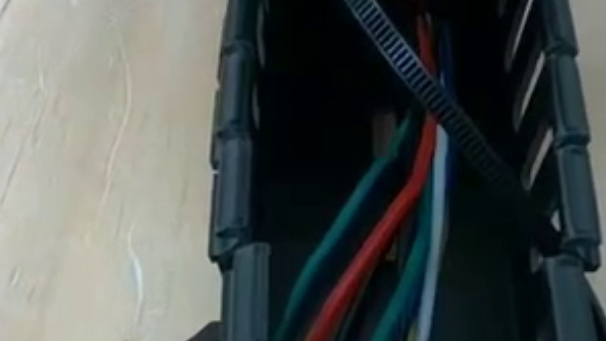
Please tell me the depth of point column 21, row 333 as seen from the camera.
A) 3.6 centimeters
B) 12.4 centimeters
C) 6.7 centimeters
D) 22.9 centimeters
B)
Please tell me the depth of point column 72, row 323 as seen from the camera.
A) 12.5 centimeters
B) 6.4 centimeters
A)
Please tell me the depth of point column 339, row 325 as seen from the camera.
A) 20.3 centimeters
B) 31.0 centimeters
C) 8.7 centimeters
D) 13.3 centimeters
C)
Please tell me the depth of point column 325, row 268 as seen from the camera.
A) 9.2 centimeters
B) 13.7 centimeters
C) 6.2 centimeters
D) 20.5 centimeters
A)
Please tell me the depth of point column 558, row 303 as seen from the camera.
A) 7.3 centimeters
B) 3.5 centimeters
A)
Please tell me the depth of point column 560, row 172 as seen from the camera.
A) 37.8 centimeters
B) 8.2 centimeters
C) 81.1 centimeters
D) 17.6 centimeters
B)
